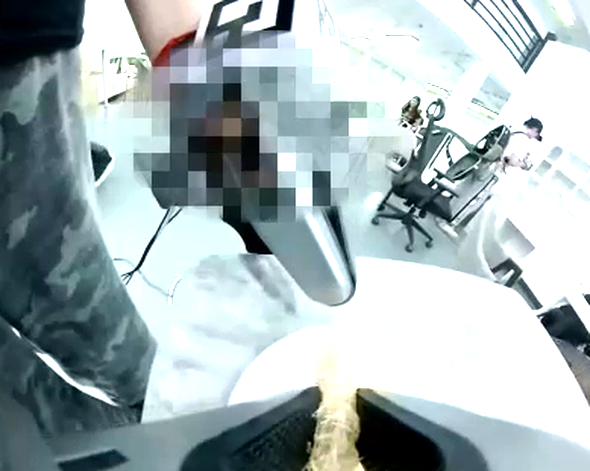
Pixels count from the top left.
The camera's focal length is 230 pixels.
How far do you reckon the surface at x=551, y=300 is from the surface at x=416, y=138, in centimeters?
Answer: 250.5 cm
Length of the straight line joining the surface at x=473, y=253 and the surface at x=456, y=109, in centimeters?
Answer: 336.2 cm
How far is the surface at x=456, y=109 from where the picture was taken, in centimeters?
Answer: 278.0 cm
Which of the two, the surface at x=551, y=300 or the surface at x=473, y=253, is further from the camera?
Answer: the surface at x=551, y=300
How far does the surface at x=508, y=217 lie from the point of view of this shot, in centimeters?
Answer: 224.3 cm
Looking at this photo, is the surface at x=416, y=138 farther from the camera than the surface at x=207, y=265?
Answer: yes
